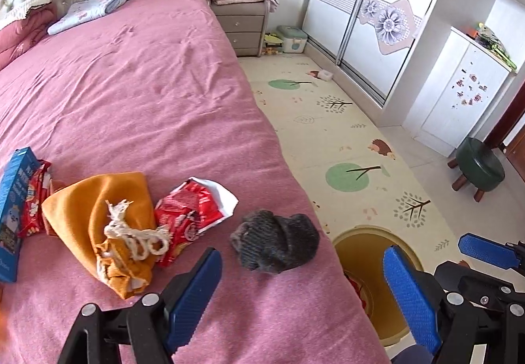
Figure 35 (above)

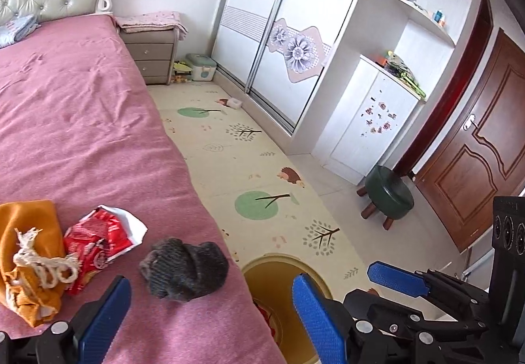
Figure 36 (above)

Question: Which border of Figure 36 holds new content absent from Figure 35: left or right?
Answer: right

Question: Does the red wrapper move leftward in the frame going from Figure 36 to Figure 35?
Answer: no

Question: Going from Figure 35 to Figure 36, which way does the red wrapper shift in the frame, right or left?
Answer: left

